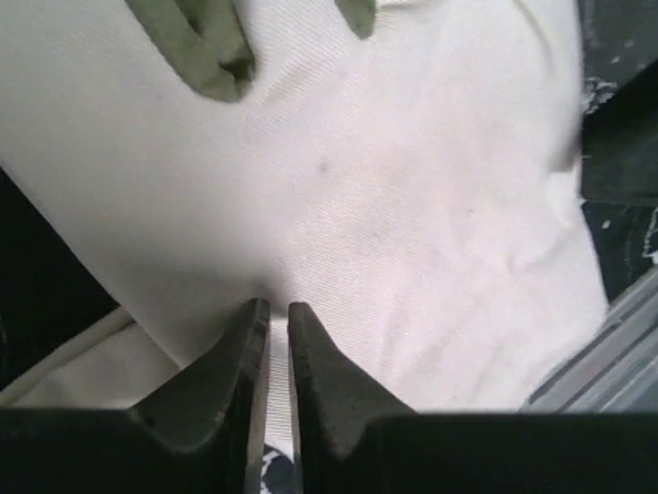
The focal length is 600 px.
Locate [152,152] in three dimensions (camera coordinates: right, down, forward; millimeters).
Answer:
(-37, -20, 125)

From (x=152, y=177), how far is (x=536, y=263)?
0.466ft

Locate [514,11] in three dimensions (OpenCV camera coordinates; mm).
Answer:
(51, -65, 168)

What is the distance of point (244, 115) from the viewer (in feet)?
0.436

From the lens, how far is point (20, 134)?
0.110 metres

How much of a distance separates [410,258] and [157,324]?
0.077 meters

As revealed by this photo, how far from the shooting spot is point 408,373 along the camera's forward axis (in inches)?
7.71

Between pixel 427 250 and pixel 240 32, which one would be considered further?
pixel 427 250

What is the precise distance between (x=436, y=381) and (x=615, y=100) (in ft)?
0.342

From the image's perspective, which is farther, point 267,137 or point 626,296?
point 626,296

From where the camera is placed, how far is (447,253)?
189 mm

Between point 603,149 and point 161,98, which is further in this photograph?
point 603,149

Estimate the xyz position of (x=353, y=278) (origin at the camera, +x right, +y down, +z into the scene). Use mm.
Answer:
(7, 9, 168)

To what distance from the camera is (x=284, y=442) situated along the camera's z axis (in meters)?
0.183

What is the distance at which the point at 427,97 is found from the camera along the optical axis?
0.533 ft

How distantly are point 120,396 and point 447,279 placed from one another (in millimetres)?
105

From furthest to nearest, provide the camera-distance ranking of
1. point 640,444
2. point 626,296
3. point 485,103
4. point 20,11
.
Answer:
point 626,296 > point 485,103 > point 20,11 > point 640,444

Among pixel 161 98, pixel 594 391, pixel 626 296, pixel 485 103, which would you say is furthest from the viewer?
pixel 594 391

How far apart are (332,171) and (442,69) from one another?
0.041 meters

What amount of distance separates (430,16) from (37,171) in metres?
0.102

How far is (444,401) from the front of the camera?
213 millimetres

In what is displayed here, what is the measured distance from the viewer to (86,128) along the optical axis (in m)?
0.115

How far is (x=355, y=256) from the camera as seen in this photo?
0.546 ft
